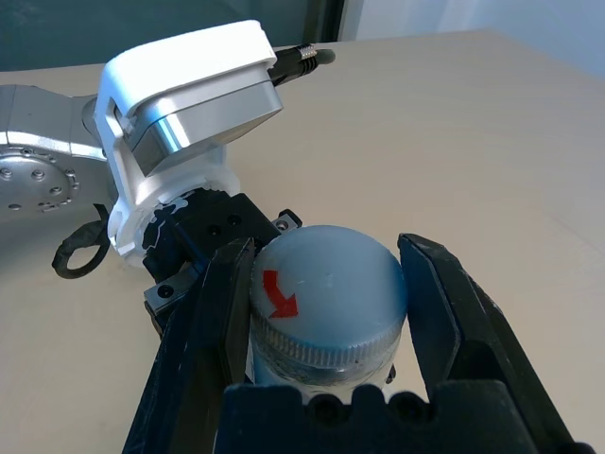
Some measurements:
Measured from the camera, the point at x=378, y=75 is 65.5 centimeters away.
From the viewpoint of this photo, the point at x=116, y=400 is 23.3 centimeters away.
The distance separating the point at x=378, y=75 and the point at x=116, y=400 is roughly 62.1 centimeters.
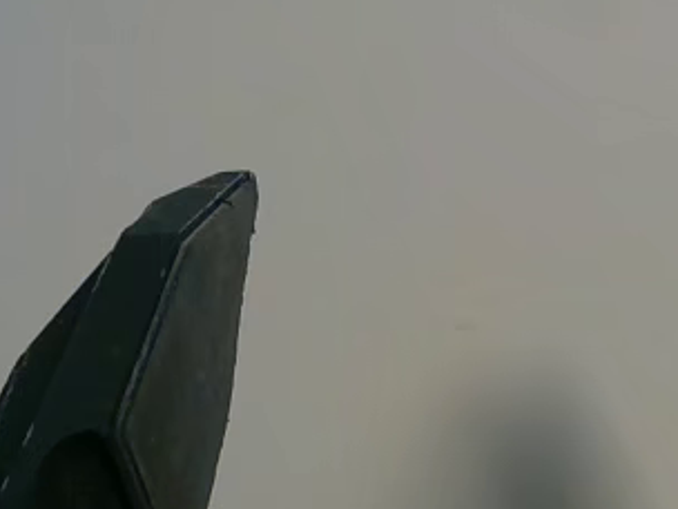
Measured from the camera, the point at x=141, y=487 is 8.6 centimeters away.
From the viewpoint of this photo, the point at x=41, y=405 is 8.4 centimeters away.
The distance separating the point at x=141, y=487 and the point at x=97, y=431 is roughly 0.8 centimeters.
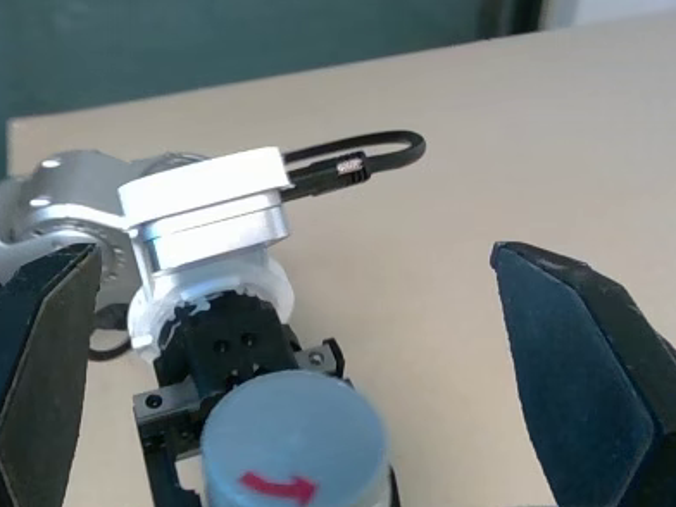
Measured from the camera, the point at x=383, y=259 is 50.6 centimeters away.
From the viewpoint of this photo, the point at x=554, y=299 is 10.8 centimeters away.
The distance separating the point at x=554, y=299 and the point at x=409, y=426 is roughly 29.4 centimeters.
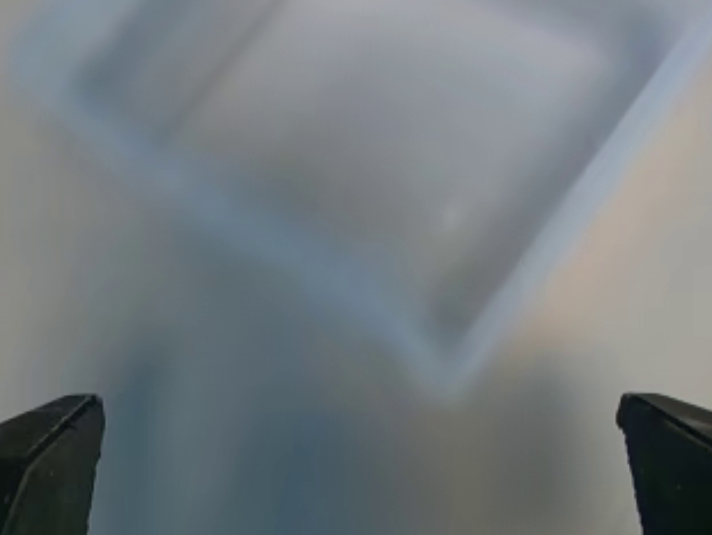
Measured from the camera, the point at x=99, y=280 is 17.3 centimeters away.
From the viewpoint of this photo, the point at x=8, y=302 is 17.5 centimeters away.
The distance separating the point at x=99, y=280 and the point at x=225, y=408 is roughly 3.8 centimeters.
